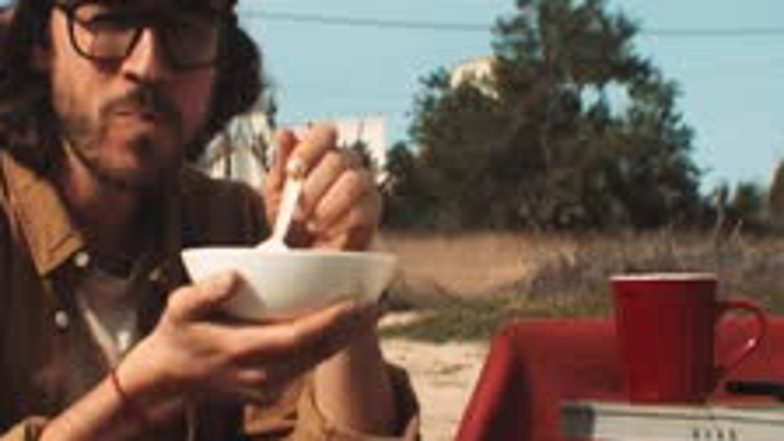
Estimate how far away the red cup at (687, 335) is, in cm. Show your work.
Edges: (615, 338), (765, 338)
Actual size ≈ 20.2 cm
Apparent size = 765 − 615 = 150 px
Focal length ≈ 1770 px
Distance = focal length × actual size ÷ apparent size = 1770 × 20.2 ÷ 150 = 238.4 cm
